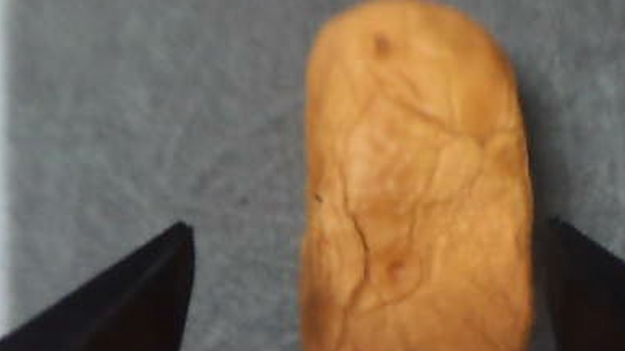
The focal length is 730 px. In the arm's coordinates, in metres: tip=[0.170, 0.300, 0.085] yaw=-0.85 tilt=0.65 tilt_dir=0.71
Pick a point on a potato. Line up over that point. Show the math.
Potato: at (416, 314)
Where the gripper would land: (370, 250)
Gap right in the image: about 0.009 m
Gap up in the image: about -0.012 m
Image right, in the arm's axes = (cos(yaw), sin(yaw)) = (cos(-0.85), sin(-0.85)) = (0.660, -0.751)
Image up, in the arm's axes = (-sin(yaw), cos(yaw)) = (0.751, 0.660)
Move = gap right * image right + gap up * image up = 0.009 * (0.660, -0.751) + (-0.012) * (0.751, 0.660) = (-0.003, -0.015) m
Goal = tip + move = (0.170, 0.300) + (-0.003, -0.015) = (0.167, 0.285) m
Length of the move = sqrt((-0.003)^2 + (-0.015)^2) = 0.015 m
Already lined up (within 0.02 m)? 0.015 < 0.02, so yes
